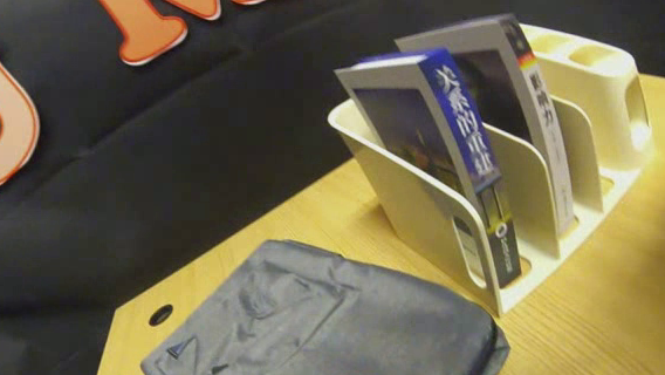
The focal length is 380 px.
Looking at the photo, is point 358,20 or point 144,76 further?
point 358,20

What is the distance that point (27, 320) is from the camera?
600mm

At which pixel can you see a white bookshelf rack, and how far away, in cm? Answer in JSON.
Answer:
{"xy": [416, 200], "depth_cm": 38.2}

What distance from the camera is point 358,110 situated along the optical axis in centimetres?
46.8

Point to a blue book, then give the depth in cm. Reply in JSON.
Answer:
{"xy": [433, 142], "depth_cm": 33.2}

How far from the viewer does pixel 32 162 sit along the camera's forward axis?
53.5 cm

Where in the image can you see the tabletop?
(650, 312)

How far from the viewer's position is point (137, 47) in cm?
55.0

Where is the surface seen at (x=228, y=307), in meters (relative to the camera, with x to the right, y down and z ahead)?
(-0.139, 0.189, 0.478)

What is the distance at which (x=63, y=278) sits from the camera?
0.618 m

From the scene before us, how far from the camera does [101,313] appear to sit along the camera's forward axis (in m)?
0.691

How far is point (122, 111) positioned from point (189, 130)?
0.131m

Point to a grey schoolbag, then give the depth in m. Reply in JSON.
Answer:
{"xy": [304, 370], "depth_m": 0.328}

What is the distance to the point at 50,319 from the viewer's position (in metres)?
0.629

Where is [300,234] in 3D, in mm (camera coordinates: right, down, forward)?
(-56, 94, 650)

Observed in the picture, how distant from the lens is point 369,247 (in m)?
0.531

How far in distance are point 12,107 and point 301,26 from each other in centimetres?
57.6

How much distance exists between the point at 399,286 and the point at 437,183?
0.449ft

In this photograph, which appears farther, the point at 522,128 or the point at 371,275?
the point at 371,275

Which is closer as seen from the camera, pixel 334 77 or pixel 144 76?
pixel 144 76

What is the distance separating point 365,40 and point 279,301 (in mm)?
603
